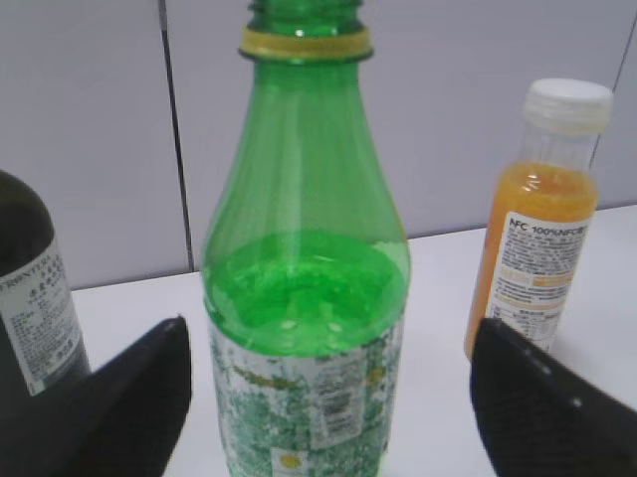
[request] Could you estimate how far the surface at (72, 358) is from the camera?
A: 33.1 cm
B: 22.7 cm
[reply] B
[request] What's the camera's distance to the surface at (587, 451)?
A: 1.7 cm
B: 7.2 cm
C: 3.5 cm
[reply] B
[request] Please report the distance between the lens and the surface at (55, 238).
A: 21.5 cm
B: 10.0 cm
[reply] A
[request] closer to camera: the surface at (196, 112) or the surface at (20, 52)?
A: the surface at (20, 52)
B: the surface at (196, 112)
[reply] A
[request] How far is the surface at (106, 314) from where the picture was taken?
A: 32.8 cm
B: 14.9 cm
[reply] A
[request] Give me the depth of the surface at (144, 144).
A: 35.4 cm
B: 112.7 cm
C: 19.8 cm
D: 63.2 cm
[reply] A
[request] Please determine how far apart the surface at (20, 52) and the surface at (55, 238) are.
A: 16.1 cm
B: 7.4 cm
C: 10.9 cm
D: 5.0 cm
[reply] A
